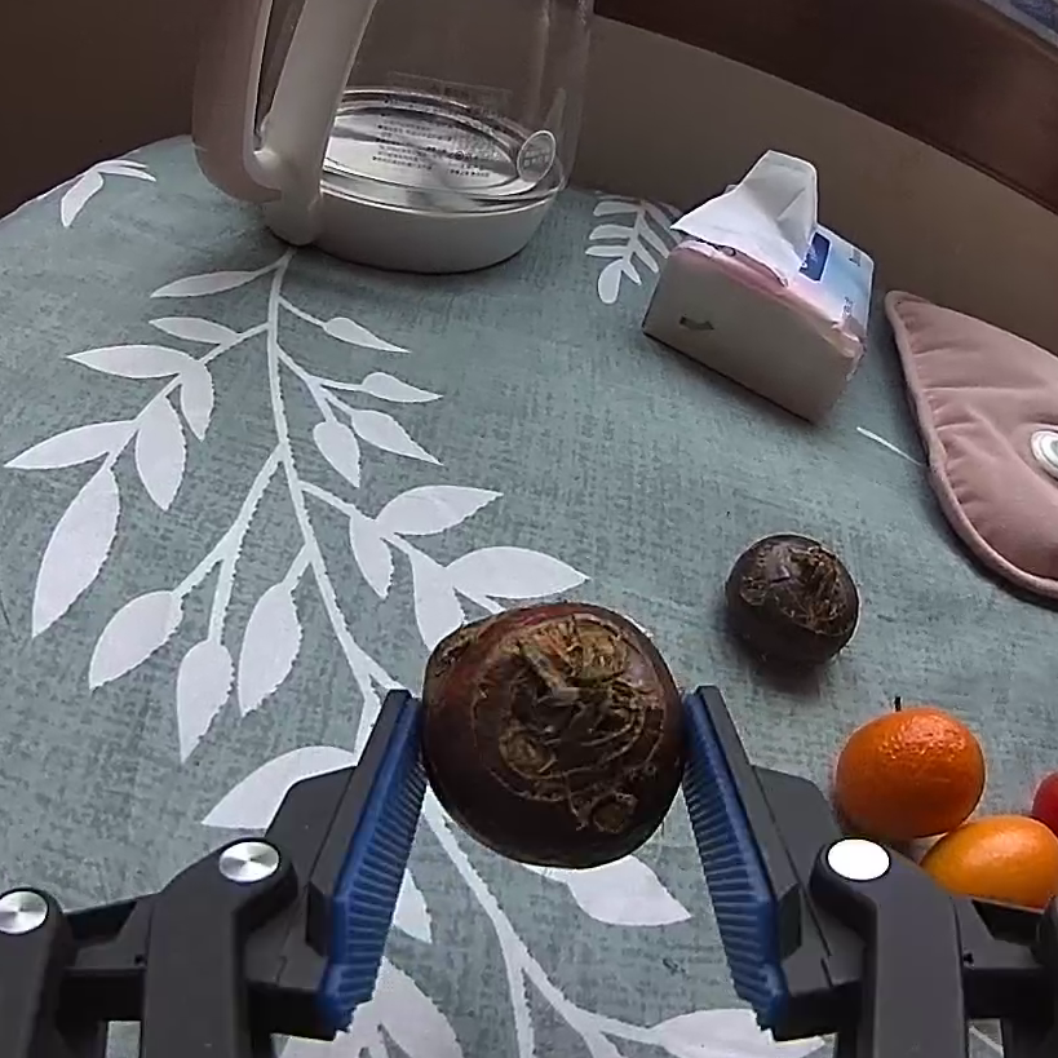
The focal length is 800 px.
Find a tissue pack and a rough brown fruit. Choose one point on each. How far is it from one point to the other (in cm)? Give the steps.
Tissue pack: at (765, 309), depth ~ 31.8 cm
Rough brown fruit: at (549, 705), depth ~ 10.9 cm
Difference across the image ~ 14.2 cm
Depth difference = 31.8 - 10.9 = 20.9 cm
Total distance = sqrt(difference across the image**2 + depth difference**2) = sqrt(14.2**2 + 20.9**2) = 25.3 cm
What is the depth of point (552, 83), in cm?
32.7
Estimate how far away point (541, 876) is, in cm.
16.0
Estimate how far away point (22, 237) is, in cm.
25.1
